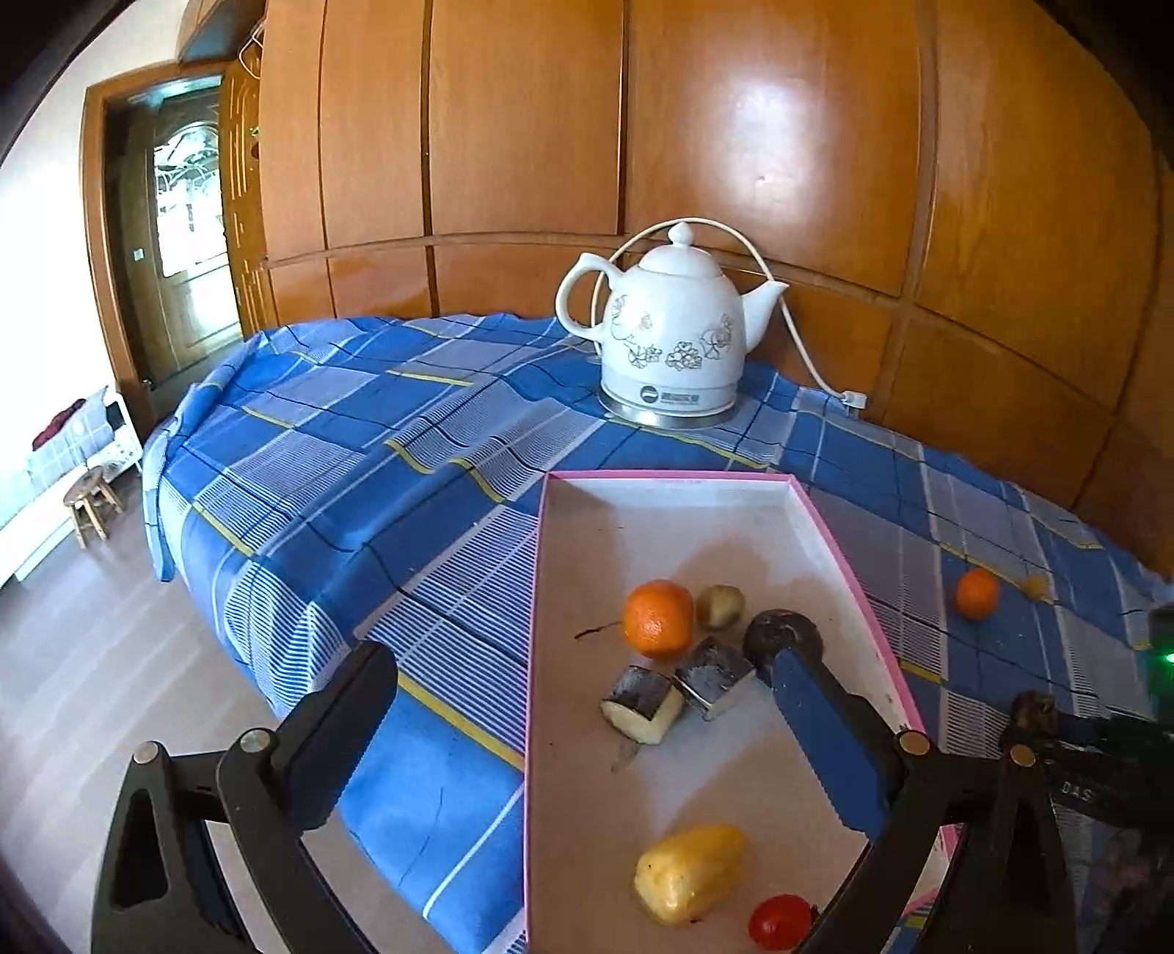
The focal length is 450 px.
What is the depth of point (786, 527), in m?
0.31
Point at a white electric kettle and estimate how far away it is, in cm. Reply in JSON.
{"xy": [674, 336], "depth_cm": 38.1}
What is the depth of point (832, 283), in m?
0.44
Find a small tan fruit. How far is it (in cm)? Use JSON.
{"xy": [719, 604], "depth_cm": 23.4}
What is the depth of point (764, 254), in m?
0.46
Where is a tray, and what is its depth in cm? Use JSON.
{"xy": [613, 531], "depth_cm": 30.9}
